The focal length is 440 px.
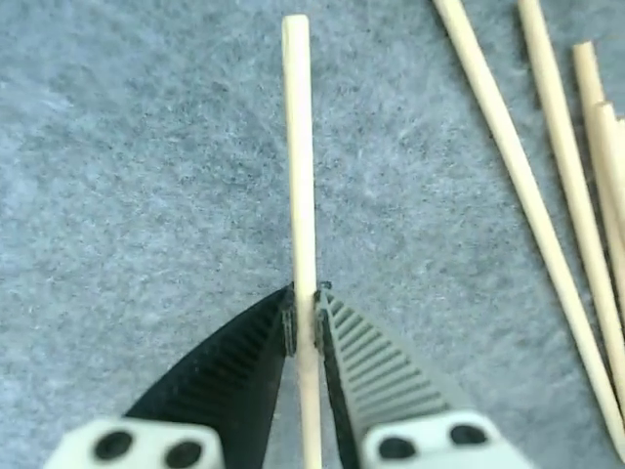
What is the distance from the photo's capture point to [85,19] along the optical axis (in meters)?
0.125

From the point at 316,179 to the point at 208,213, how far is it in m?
0.037

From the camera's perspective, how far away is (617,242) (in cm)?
14.0

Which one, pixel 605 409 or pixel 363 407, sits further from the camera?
pixel 605 409

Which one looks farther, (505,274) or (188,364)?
(505,274)

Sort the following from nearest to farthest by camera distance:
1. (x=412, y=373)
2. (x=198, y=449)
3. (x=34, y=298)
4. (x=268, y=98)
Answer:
(x=198, y=449) < (x=412, y=373) < (x=268, y=98) < (x=34, y=298)

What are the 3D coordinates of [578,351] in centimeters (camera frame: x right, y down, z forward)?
(9.4, 4.2, 15.6)

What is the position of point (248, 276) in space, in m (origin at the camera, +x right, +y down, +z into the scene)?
(-0.022, 0.015, 0.150)

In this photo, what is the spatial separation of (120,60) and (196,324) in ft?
0.293

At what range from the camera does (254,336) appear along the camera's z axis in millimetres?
110

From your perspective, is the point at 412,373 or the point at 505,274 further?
the point at 505,274

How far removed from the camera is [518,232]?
0.464ft

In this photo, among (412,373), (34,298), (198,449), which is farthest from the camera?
(34,298)

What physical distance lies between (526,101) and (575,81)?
0.045 ft

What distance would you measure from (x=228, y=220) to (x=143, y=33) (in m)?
0.059

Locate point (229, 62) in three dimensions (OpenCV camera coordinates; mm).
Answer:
(-24, -49, 127)

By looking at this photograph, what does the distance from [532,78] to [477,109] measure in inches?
0.66

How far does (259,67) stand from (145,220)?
61mm

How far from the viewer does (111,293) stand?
0.155 metres

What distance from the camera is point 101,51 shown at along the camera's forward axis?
0.128m

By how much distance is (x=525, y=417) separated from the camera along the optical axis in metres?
0.166

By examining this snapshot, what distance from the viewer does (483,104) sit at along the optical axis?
12.7 cm

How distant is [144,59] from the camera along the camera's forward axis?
12.8 cm
